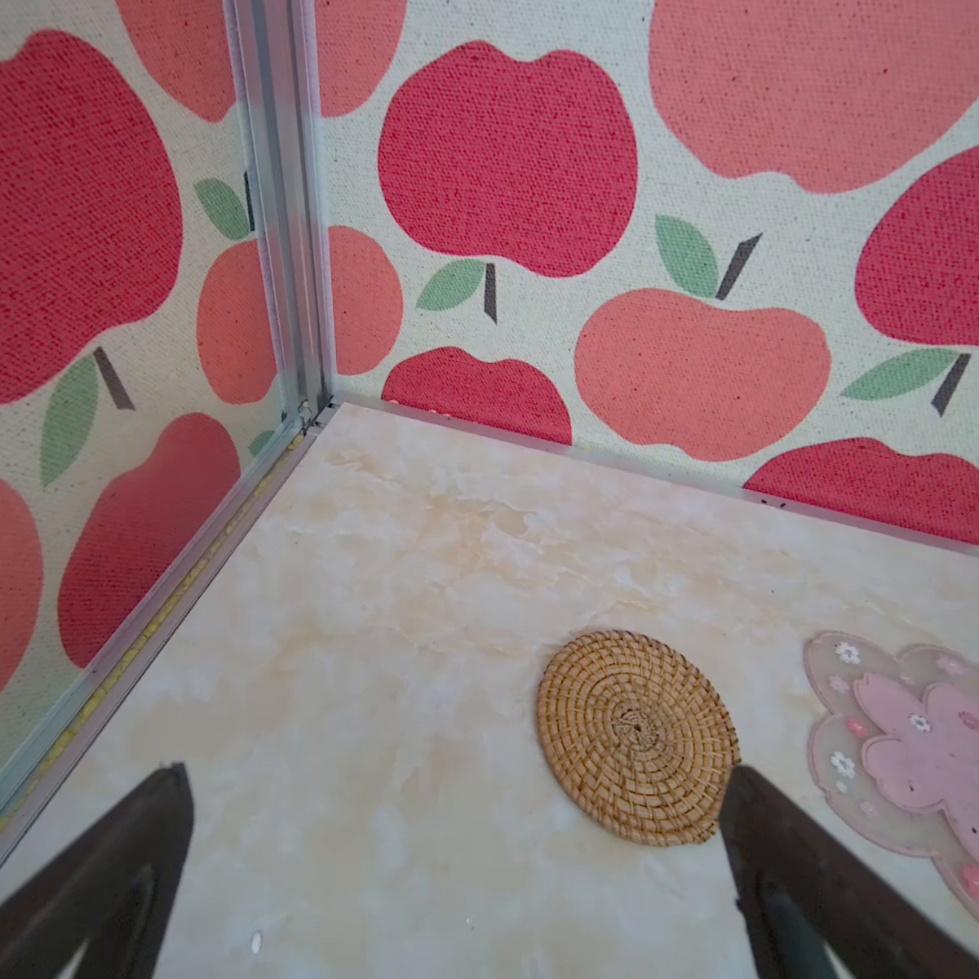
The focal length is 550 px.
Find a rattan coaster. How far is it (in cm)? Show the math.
Pixel: (637, 738)
Edge pixels: (604, 828), (666, 644)
Apparent size = √((666 − 604)² + (828 − 644)²) = 194 px
True size ≈ 10.7 cm
Distance = focal length × true size ÷ apparent size = 550 × 10.7 ÷ 194 = 30.3 cm
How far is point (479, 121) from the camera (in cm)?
37.7
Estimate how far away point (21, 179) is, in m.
0.244
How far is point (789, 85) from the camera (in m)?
0.324
